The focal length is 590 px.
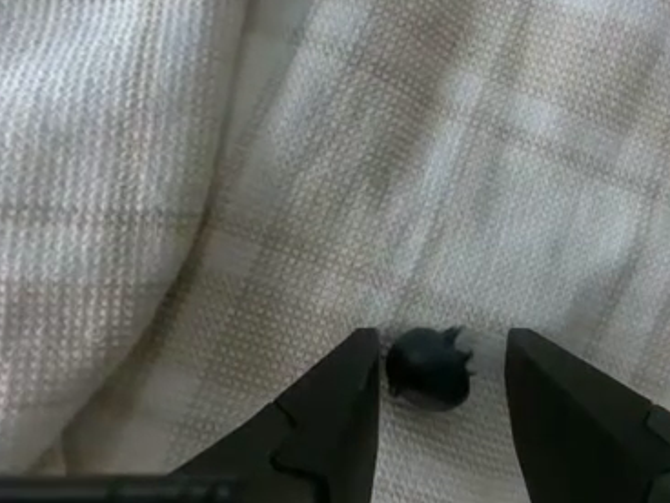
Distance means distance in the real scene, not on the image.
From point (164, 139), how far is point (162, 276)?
0.02 meters

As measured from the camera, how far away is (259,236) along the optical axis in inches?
4.27

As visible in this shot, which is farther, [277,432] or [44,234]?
[44,234]

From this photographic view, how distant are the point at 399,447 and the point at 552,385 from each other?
0.128 feet

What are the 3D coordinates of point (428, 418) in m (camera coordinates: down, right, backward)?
(0.031, 0.018, -0.109)

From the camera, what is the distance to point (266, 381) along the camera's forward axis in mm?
110

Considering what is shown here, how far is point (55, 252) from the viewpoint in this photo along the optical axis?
9.4 centimetres

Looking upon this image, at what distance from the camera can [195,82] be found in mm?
100

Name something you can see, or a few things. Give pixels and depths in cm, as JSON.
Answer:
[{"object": "dark berry", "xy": [428, 376], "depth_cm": 10.2}]

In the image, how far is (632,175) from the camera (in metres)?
0.11

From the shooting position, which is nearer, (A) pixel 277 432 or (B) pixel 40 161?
(A) pixel 277 432

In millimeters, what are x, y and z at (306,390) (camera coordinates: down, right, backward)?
(19, -4, -79)

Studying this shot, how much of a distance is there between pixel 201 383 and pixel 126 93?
0.05 meters

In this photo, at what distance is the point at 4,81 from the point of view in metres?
0.10

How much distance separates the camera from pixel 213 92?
0.10m

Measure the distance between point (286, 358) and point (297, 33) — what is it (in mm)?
59

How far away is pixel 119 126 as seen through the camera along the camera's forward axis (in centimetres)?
9.7
